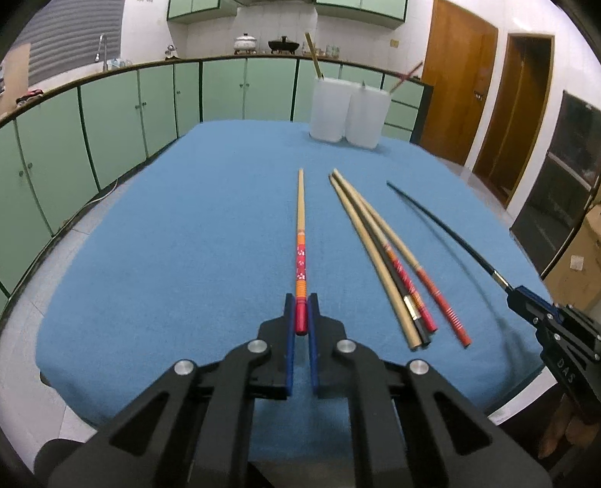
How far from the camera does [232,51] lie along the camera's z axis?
1.897 meters

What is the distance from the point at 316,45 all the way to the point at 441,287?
2.648 metres

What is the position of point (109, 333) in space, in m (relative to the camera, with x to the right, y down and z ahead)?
(-0.133, 0.062, 0.115)

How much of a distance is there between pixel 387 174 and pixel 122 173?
63.61 inches

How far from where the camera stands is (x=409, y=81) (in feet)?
4.934

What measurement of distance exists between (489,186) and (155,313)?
3021 mm

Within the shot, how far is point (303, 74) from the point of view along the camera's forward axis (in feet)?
5.400

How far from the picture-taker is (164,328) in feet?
0.421

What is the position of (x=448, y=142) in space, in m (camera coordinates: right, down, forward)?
(1.794, -1.229, 2.251)

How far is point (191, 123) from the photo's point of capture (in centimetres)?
187.1

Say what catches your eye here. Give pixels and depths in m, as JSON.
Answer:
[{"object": "red-and-tan chopstick", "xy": [300, 239], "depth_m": 0.191}, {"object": "blue table", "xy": [184, 242], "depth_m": 0.188}]

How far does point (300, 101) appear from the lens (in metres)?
1.818

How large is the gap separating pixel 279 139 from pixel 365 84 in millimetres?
1788

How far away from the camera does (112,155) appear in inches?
41.35

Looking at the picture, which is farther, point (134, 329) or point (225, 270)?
point (225, 270)

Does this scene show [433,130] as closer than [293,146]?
No

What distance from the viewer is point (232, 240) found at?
0.643 ft
